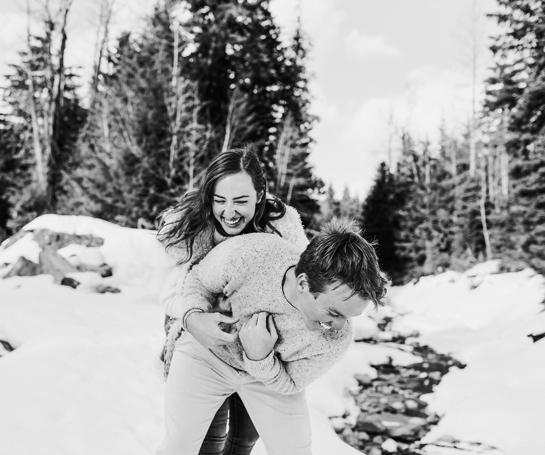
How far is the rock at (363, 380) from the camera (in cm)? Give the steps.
Opposite edges: (355, 379), (372, 379)
Physical span ≈ 25.0 cm
Apparent span = 372 - 355 = 17 px
Focal length ≈ 390 px
Depth = focal length · physical span / apparent span = 390 · 25.0 / 17 = 573.5 cm
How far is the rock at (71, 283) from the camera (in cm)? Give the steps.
Opposite edges: (61, 280), (78, 284)
Physical span ≈ 30.9 cm
Apparent span = √((78 - 61)² + (284 - 280)²) = 17 px
Depth = focal length · physical span / apparent span = 390 · 30.9 / 17 = 708.9 cm
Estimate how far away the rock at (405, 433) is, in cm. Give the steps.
Opposite edges: (386, 429), (420, 429)
Physical span ≈ 39.0 cm
Apparent span = 420 - 386 = 34 px
Depth = focal length · physical span / apparent span = 390 · 39.0 / 34 = 447.4 cm
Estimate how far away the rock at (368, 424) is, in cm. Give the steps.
Opposite edges: (355, 427), (385, 427)
Physical span ≈ 35.0 cm
Apparent span = 385 - 355 = 30 px
Depth = focal length · physical span / apparent span = 390 · 35.0 / 30 = 455.0 cm
